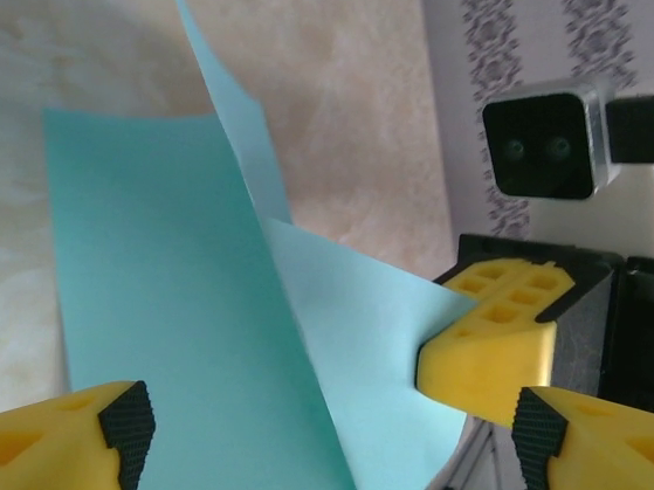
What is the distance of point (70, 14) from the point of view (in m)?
0.195

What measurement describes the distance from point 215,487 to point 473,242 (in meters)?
0.157

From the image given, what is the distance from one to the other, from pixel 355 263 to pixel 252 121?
200mm

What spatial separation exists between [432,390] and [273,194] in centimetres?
19.6

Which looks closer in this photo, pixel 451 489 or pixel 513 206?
pixel 451 489

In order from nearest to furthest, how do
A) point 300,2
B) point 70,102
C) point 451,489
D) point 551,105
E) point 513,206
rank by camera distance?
1. point 551,105
2. point 70,102
3. point 300,2
4. point 451,489
5. point 513,206

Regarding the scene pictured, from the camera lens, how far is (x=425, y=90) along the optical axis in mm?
597

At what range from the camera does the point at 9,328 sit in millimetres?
164

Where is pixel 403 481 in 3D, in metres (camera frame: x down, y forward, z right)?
(0.075, 0.146, 0.024)

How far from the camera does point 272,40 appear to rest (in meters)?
0.319

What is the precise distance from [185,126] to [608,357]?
0.220 meters

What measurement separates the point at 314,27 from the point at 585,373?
1.070 ft

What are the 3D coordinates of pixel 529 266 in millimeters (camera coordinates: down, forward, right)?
(8, 166, 73)

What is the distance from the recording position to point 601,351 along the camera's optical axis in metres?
0.150

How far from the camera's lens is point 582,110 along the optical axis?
0.156m

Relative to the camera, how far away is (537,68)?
0.631m

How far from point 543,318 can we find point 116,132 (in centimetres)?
19.0

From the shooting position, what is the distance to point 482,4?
663 mm

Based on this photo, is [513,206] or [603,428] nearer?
[603,428]

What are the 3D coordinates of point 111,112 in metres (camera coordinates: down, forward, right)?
(-0.060, 0.208, -0.098)

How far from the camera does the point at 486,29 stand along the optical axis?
66.3 centimetres

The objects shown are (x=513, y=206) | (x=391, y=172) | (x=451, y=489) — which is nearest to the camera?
(x=391, y=172)

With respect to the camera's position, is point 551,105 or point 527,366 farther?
point 551,105
